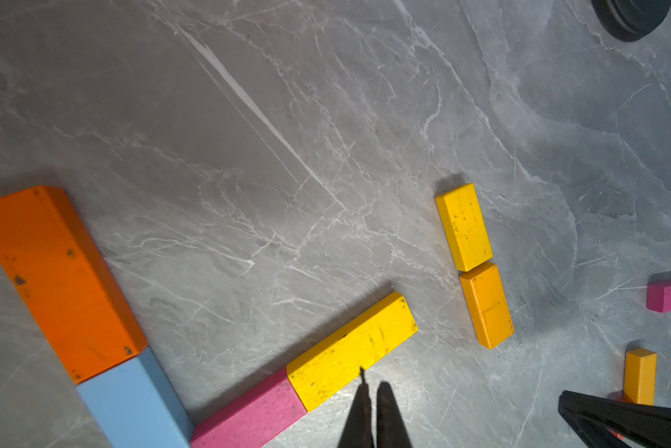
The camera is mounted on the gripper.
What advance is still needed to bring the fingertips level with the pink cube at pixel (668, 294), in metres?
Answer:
0.19 metres.
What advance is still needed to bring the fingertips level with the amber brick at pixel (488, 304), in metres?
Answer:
0.12 metres.
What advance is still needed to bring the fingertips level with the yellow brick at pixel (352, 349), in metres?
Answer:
0.08 metres.
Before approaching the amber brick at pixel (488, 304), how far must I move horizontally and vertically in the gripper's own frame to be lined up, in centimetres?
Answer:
Right by 9 centimetres / down by 6 centimetres.
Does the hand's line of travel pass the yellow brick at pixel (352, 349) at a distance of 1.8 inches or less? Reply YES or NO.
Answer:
NO.
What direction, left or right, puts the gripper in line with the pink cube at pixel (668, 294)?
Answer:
Right.
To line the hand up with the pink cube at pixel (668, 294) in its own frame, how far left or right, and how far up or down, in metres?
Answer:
Right by 0.34 metres / down by 0.10 metres.
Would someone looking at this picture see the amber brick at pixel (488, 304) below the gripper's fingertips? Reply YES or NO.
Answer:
NO.
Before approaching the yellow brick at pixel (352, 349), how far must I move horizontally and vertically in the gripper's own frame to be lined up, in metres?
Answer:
Left by 0.02 metres / down by 0.06 metres.
